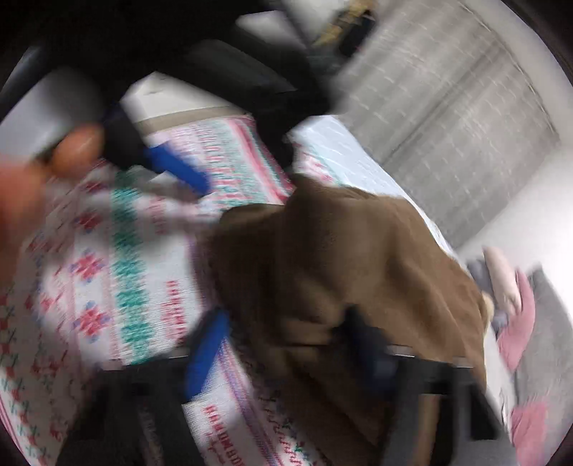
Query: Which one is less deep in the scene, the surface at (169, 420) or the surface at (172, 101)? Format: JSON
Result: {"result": "surface at (169, 420)"}
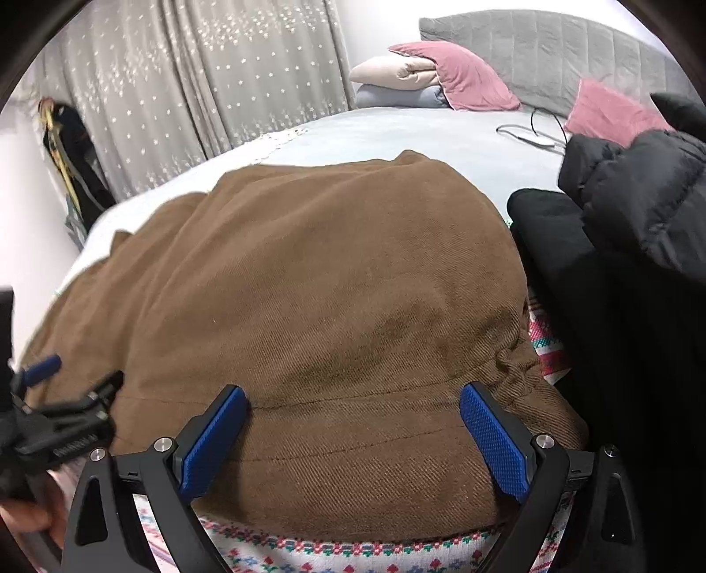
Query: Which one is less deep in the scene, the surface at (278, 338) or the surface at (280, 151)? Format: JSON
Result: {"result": "surface at (278, 338)"}
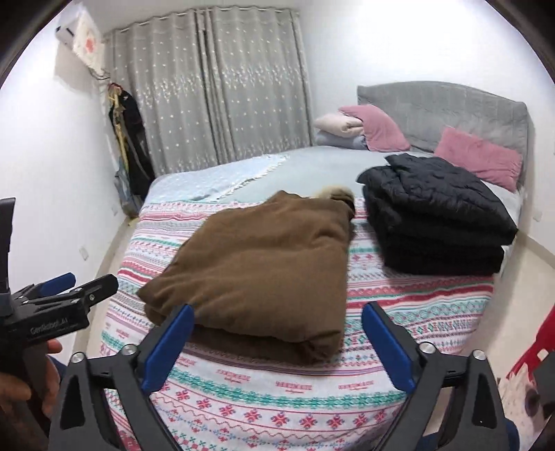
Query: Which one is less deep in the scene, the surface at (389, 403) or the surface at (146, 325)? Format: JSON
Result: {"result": "surface at (389, 403)"}
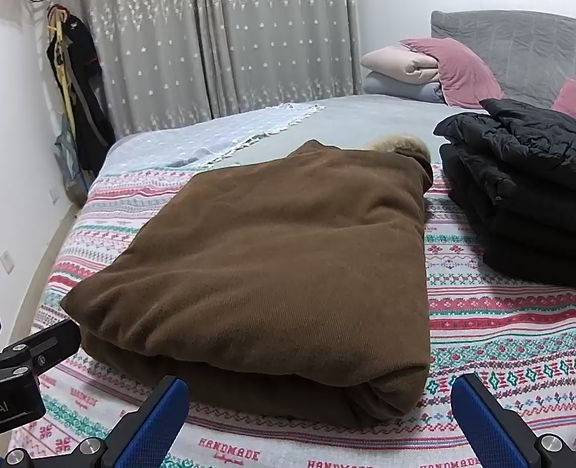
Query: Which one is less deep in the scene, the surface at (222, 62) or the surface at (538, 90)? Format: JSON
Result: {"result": "surface at (538, 90)"}
